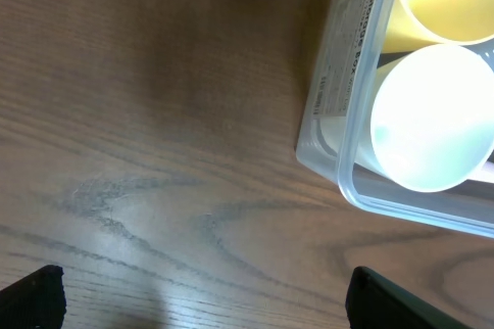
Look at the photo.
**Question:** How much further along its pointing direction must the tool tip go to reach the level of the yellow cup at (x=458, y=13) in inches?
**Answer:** 5.7in

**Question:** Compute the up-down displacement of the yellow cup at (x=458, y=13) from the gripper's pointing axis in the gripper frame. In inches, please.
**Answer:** 2.7in up

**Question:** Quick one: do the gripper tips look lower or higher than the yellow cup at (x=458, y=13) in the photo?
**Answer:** lower

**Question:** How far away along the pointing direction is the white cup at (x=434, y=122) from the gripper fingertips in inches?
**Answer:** 4.2in

